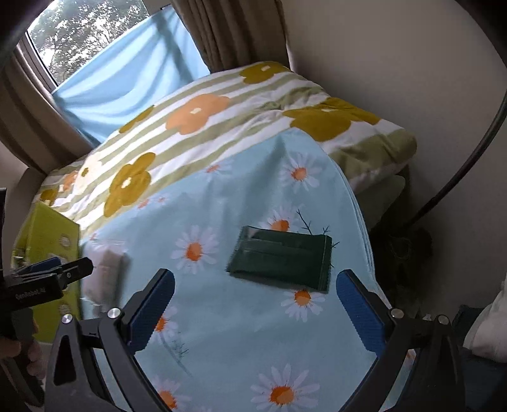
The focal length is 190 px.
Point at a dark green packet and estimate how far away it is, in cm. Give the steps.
Location: (280, 262)
Opposite edges: (231, 254), (331, 264)
Apparent span = sqrt((331 - 231)^2 + (264 - 254)^2) = 100 px
Actual span ≈ 9.9 cm
Distance = focal length * actual span / apparent span = 190 * 9.9 / 100 = 18.8 cm
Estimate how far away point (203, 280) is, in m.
0.193
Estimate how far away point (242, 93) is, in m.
0.688
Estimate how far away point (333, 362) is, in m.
0.125
